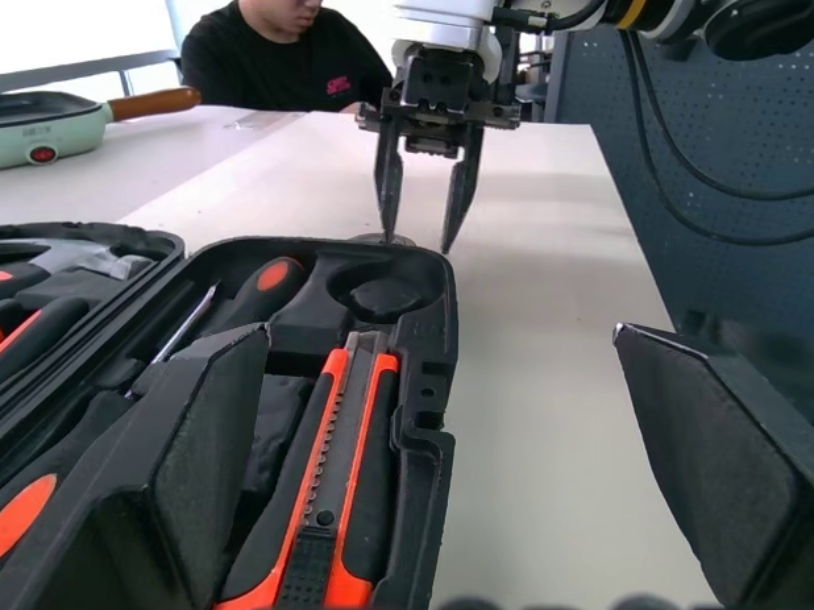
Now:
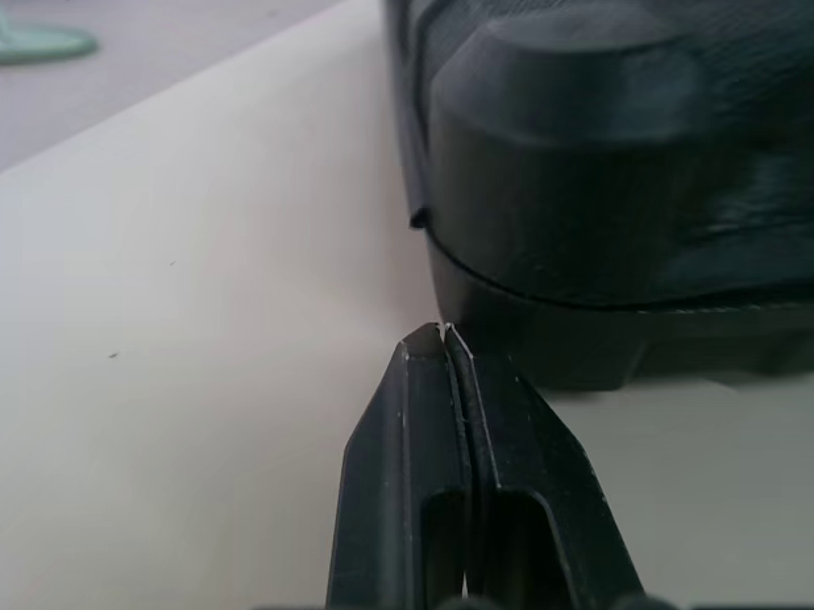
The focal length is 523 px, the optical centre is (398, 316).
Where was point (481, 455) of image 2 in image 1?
on the gripper
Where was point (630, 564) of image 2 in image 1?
on the gripper
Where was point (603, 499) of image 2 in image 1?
on the gripper
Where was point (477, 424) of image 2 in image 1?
on the gripper
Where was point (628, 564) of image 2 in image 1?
on the gripper
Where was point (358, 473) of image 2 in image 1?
on the gripper
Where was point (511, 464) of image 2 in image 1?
on the gripper
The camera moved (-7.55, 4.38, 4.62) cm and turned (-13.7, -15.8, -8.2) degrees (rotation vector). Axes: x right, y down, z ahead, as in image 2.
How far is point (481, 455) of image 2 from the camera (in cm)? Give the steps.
Same point in image 1: it moves with the camera, so can't triangulate
Estimated depth: about 6.2 cm
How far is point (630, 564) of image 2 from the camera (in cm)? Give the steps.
Same point in image 1: it moves with the camera, so can't triangulate
Estimated depth: about 5.6 cm
